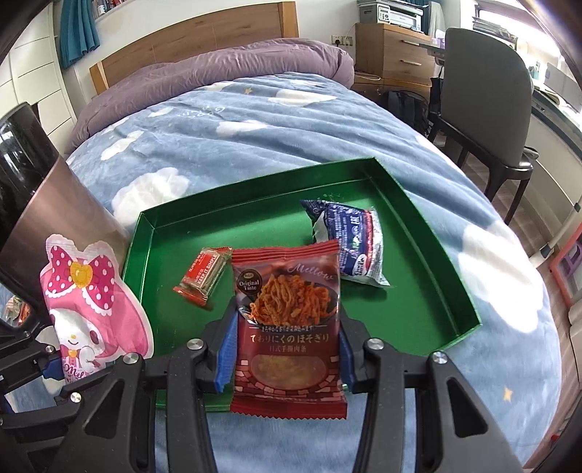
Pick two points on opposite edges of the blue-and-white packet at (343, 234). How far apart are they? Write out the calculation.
Physical span ~ 6.3 cm
Edge pixels: (339, 203), (349, 280)
Apparent span = sqrt((349 - 339)**2 + (280 - 203)**2) = 78 px
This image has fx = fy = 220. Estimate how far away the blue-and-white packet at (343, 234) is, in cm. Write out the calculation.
Depth = focal length * physical span / apparent span = 220 * 6.3 / 78 = 17.8 cm
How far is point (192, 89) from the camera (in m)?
0.77
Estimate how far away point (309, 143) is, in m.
0.31
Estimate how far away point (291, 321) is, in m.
0.10
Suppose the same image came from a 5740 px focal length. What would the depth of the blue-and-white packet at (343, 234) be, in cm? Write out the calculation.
Depth = focal length * physical span / apparent span = 5740 * 6.3 / 78 = 463.6 cm
